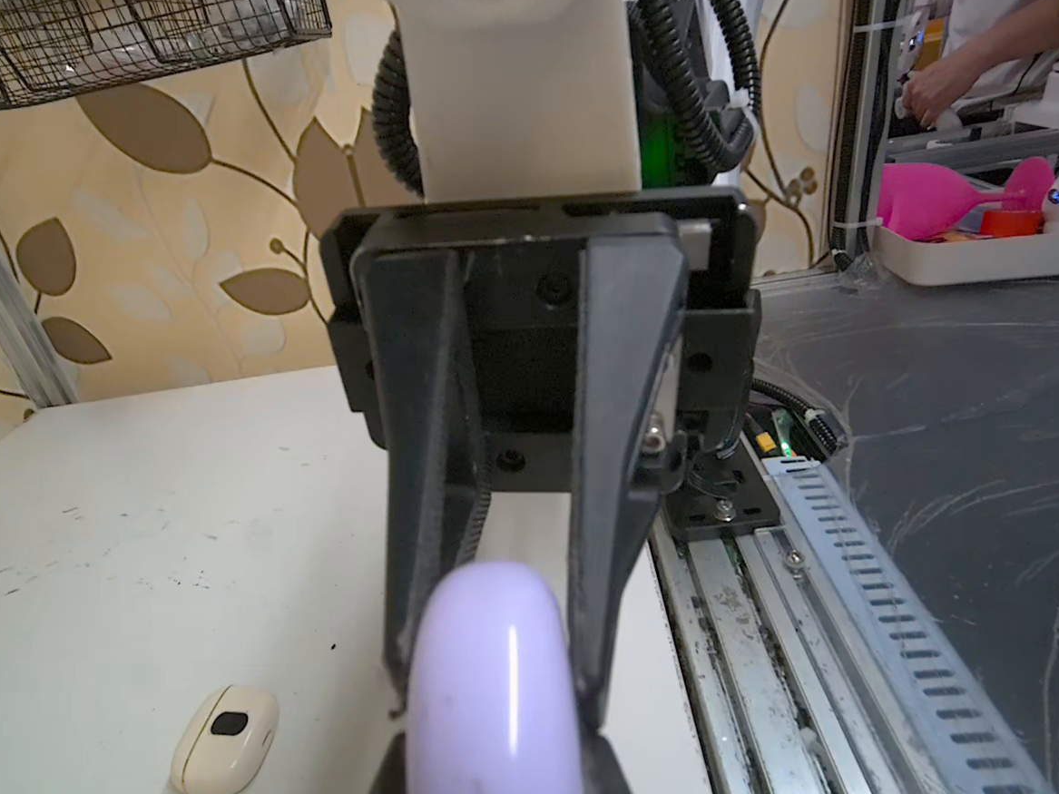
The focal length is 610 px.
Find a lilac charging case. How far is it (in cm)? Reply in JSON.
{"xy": [493, 728], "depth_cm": 7.6}
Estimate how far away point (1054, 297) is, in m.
0.550
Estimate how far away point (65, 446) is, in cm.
66.1
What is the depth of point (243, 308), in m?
0.761
